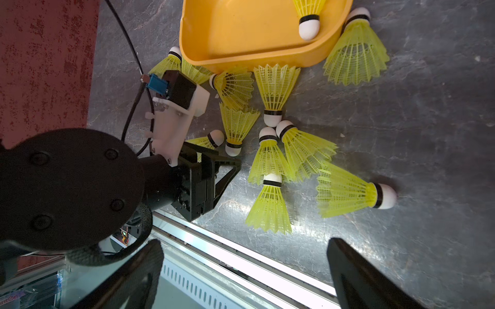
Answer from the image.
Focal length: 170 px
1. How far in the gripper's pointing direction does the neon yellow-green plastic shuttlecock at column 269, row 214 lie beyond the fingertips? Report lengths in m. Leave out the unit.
0.108
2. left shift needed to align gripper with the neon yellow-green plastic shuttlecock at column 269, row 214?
No
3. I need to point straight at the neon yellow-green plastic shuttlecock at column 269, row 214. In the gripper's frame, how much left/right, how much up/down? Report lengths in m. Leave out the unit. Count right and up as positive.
[0.031, -0.083]
